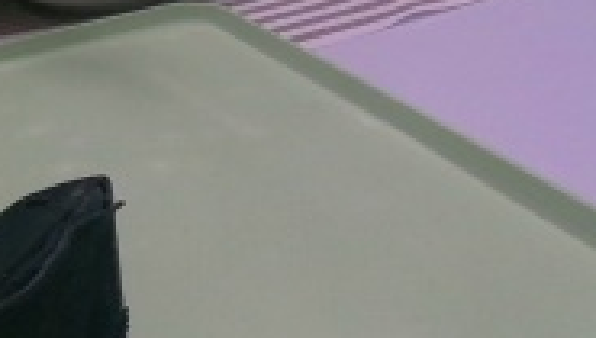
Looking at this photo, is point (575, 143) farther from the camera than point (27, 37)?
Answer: No.
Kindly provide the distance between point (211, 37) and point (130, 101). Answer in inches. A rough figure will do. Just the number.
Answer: 4
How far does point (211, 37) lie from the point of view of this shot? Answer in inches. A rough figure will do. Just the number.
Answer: 18
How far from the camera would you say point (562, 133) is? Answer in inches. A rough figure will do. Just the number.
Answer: 13
